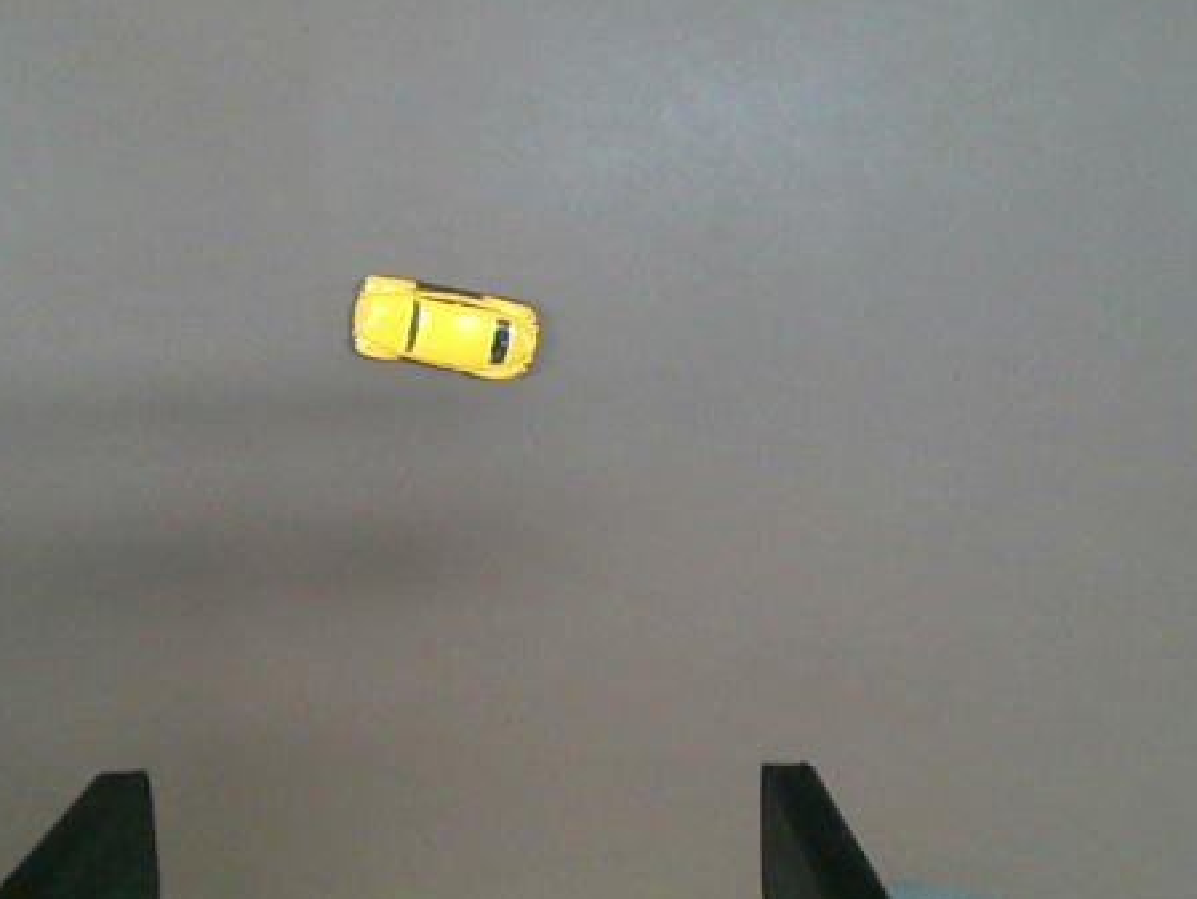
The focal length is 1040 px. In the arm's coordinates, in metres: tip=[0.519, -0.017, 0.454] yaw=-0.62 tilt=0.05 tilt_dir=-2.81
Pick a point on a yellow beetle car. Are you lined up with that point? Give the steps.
Yellow beetle car: at (454, 329)
Spot straight below the gripper: (524, 387)
Offset right in the image ≈ -0.037 m
Offset up in the image ≈ 0.038 m
Image right, in the arm's axes = (cos(yaw), sin(yaw)) = (cos(-0.62), sin(-0.62)) = (0.814, -0.581)
Image up, in the arm's axes = (-sin(yaw), cos(yaw)) = (0.581, 0.814)
Move = offset right · image right + offset up · image up = -0.037 · (0.814, -0.581) + 0.038 · (0.581, 0.814) = (-0.008, 0.052) m
Target = tip + move = (0.519, -0.017) + (-0.008, 0.052) = (0.511, 0.035) m
Distance to move = √((-0.008)² + 0.052²) = 0.053 m
Lined up (within 0.02 m)? 0.053 ≥ 0.02, so no
